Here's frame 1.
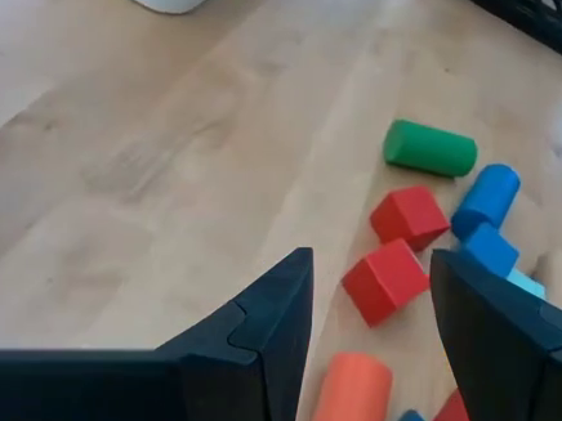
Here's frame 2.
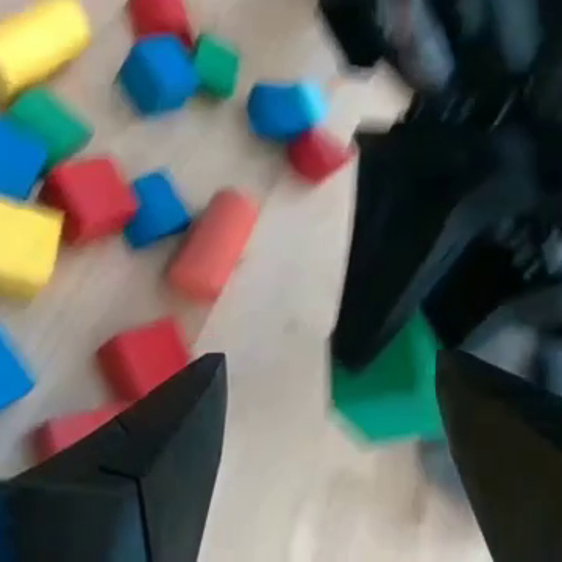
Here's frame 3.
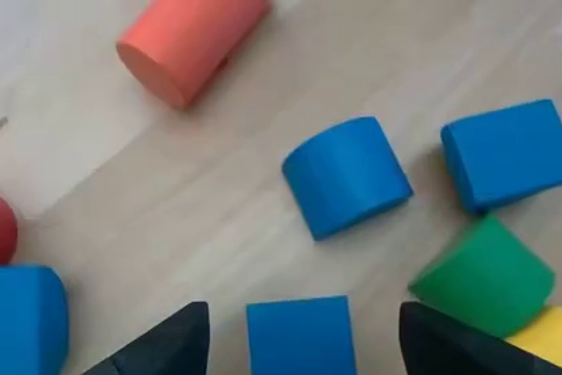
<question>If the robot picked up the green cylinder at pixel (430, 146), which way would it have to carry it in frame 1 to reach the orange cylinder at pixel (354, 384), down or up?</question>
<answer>down</answer>
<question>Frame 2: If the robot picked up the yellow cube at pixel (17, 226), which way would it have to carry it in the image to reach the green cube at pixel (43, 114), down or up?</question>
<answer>up</answer>
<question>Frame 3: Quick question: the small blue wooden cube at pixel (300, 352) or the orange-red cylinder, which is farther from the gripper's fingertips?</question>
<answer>the orange-red cylinder</answer>
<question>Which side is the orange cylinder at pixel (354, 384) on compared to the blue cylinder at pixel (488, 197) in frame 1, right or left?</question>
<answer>left</answer>
